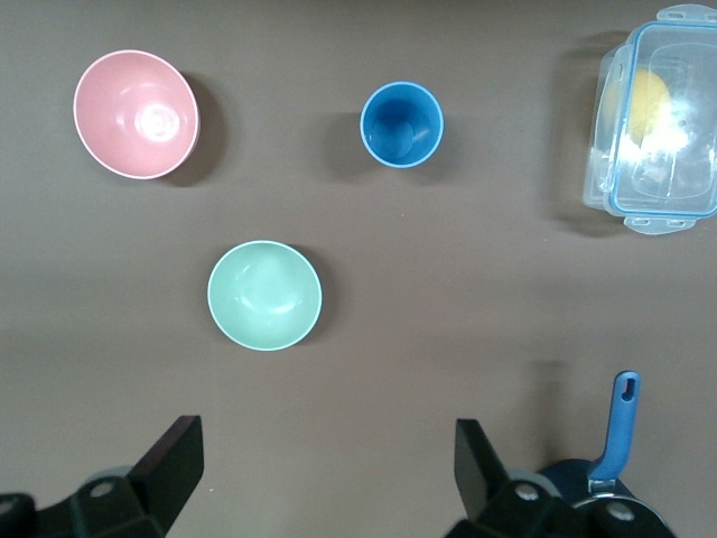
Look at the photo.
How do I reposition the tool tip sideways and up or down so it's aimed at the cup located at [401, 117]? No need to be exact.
Right 0.06 m, up 0.20 m

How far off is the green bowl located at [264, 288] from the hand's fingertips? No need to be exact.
0.42 m

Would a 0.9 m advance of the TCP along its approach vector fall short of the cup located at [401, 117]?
No

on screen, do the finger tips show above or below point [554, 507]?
Above

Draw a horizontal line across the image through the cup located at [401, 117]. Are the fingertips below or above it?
Below

